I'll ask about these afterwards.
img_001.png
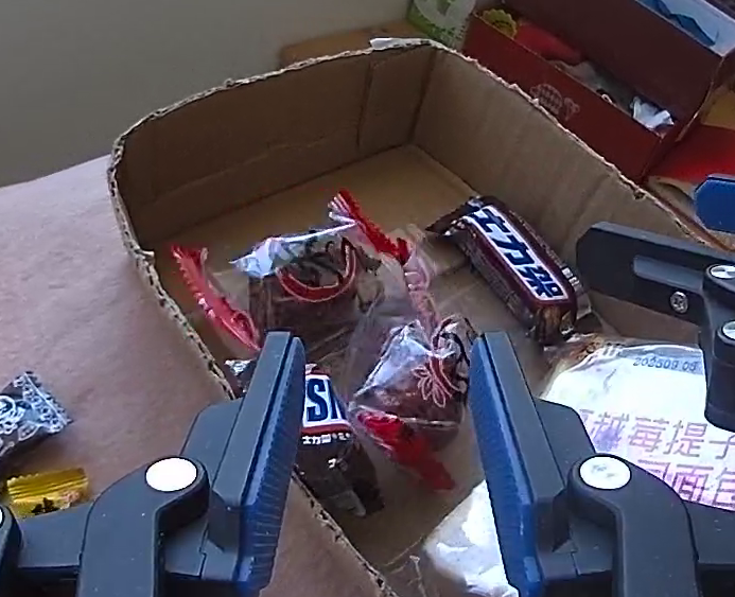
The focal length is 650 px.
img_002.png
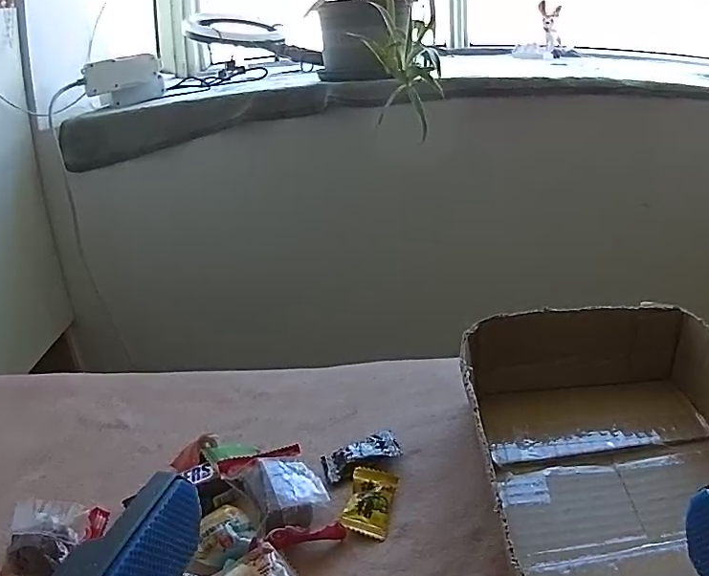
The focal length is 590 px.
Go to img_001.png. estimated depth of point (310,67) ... 25.8 centimeters
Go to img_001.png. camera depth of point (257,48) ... 77.7 centimeters
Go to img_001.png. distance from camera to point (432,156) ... 32.1 centimeters
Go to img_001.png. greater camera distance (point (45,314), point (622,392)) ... point (45,314)
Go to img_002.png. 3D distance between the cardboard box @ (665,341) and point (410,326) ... 51.5 centimeters
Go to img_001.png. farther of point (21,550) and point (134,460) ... point (134,460)
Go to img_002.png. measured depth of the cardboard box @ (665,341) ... 38.6 centimeters
